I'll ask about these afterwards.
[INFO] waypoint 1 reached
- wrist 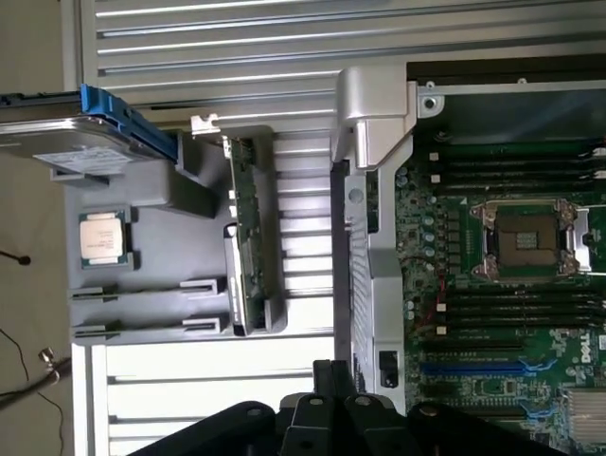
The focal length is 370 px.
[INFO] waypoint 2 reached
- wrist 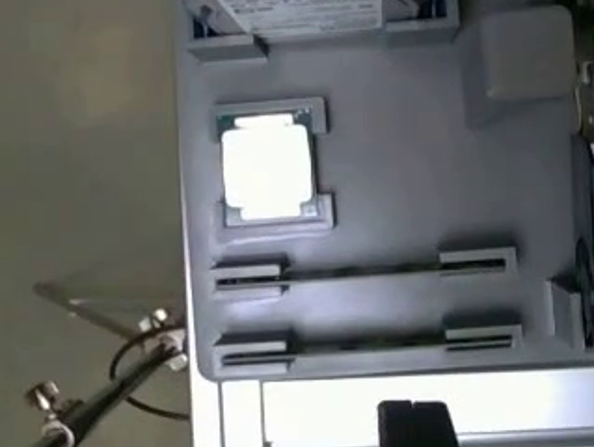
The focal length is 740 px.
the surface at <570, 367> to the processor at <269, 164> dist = 18.2cm
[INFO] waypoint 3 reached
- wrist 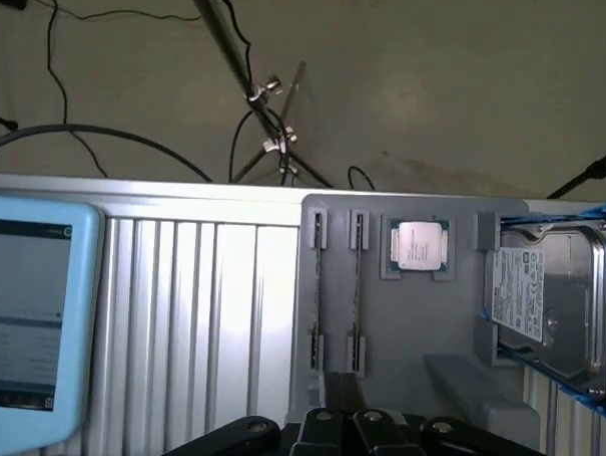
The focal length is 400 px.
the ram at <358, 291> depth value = 35.1cm
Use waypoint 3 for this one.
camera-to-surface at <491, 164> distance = 123.5cm
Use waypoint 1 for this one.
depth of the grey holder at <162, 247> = 37.0cm
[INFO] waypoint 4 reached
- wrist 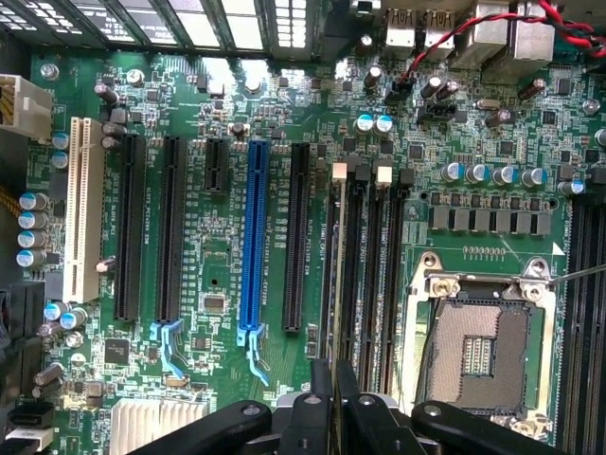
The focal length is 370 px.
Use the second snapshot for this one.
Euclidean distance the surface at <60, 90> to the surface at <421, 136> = 107.7cm
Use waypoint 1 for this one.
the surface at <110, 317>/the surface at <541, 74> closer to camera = the surface at <541, 74>
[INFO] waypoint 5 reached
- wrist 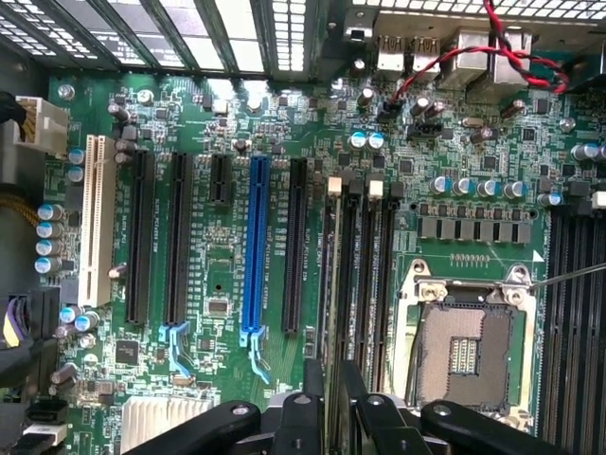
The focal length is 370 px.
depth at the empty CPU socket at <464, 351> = 20.3cm
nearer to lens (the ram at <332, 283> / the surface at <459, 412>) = the surface at <459, 412>
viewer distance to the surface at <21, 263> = 19.1cm
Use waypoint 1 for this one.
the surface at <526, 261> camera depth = 34.6cm
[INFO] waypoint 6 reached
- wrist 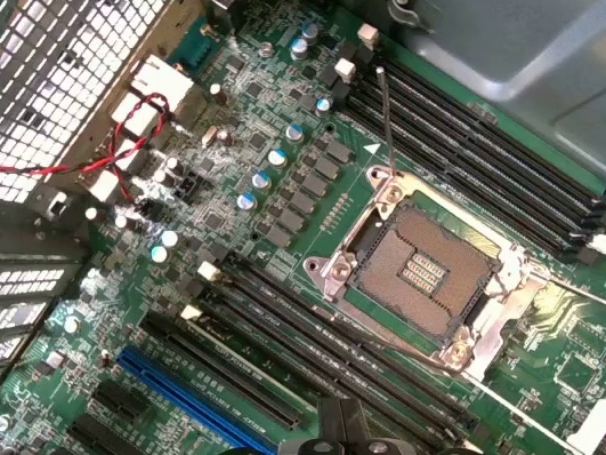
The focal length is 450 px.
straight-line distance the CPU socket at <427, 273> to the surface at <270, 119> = 11.2cm
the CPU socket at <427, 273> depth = 22.4cm
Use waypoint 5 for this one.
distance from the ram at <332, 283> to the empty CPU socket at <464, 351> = 8.2cm
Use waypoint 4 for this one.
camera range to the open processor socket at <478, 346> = 18.9cm
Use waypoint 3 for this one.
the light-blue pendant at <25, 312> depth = 34.9cm
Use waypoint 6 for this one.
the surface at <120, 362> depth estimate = 21.4cm
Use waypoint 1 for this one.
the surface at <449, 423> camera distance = 9.5cm
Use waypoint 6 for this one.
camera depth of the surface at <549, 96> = 20.3cm
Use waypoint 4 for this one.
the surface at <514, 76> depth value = 17.8cm
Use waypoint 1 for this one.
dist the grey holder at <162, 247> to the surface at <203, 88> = 17.0cm
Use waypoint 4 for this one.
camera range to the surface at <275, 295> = 18.9cm
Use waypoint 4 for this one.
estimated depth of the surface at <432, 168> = 18.8cm
